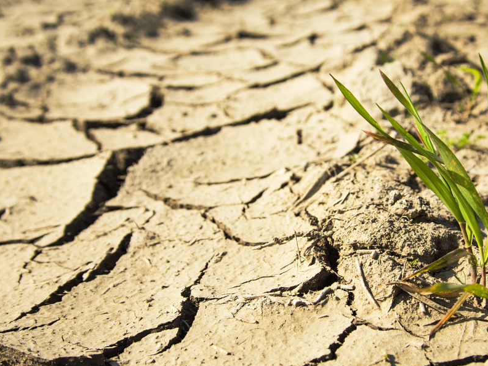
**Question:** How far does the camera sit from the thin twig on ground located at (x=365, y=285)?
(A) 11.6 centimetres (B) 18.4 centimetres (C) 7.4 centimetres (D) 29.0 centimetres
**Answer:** D

